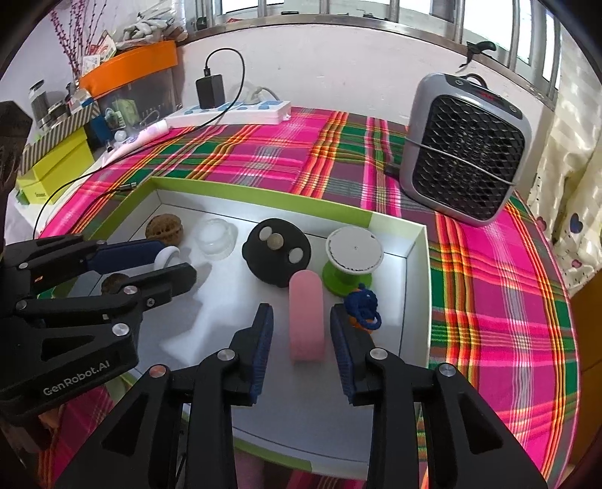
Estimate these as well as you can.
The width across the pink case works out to 17 mm.
